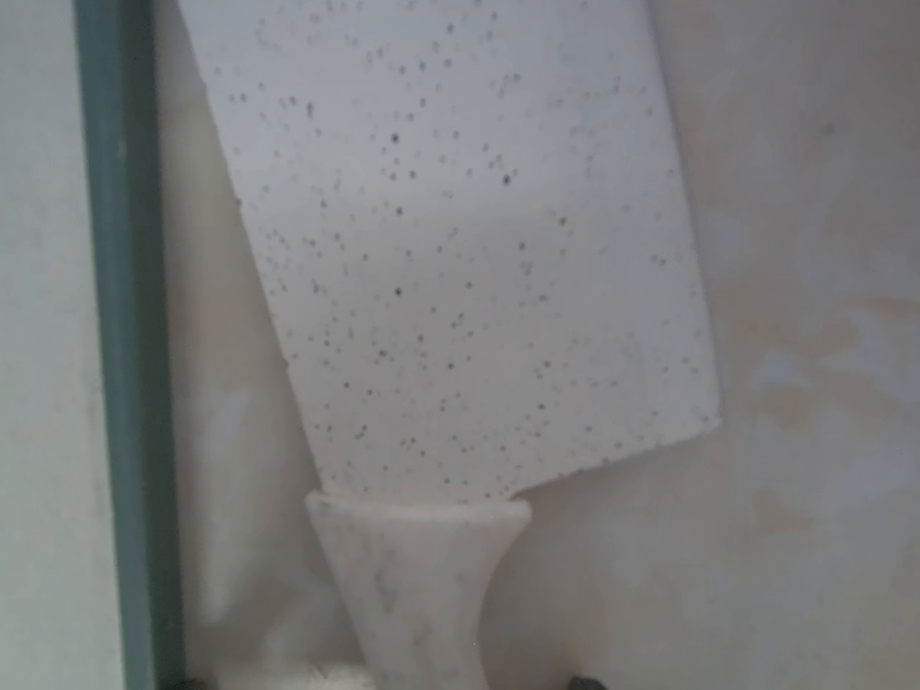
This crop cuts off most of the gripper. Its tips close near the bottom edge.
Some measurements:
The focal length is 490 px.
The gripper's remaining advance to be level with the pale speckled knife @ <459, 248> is 1.9 centimetres.
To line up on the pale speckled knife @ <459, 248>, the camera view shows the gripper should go up.
